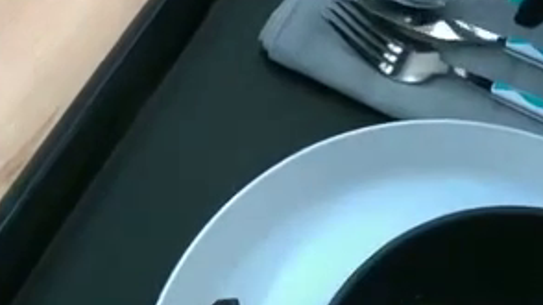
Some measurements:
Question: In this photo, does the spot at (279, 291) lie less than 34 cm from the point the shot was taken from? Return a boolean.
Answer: true

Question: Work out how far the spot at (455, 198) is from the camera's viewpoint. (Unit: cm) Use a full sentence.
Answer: The spot at (455, 198) lies at roughly 29.8 cm from the camera.

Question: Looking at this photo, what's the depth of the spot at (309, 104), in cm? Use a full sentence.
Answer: Relative to the camera, the spot at (309, 104) sits at a depth of 32.8 cm.

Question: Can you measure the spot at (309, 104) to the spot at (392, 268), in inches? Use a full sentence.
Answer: Going straight from the spot at (309, 104) to the spot at (392, 268) covers 5.0 in.

